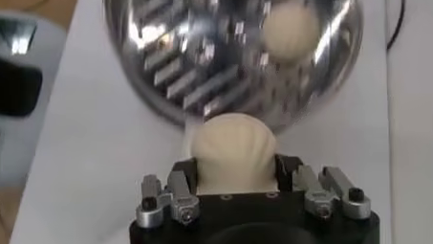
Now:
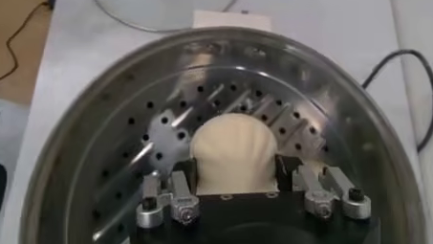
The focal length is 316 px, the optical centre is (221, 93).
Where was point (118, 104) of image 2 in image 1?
out of view
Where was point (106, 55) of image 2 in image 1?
out of view
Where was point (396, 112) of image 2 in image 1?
[373, 17]
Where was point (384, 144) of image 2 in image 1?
out of view
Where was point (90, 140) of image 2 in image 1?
out of view
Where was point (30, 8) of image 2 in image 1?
out of view
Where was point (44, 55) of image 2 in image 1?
out of view
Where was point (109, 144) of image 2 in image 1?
out of view
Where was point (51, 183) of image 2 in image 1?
out of view
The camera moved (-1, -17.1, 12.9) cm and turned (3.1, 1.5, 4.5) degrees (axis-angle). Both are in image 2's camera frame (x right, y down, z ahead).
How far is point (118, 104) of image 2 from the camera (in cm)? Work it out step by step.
Match in image 1: out of view, so can't triangulate
Estimated depth ≈ 30.0 cm
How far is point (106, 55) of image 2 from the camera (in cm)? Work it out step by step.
Match in image 1: out of view, so can't triangulate
Estimated depth ≈ 47.9 cm
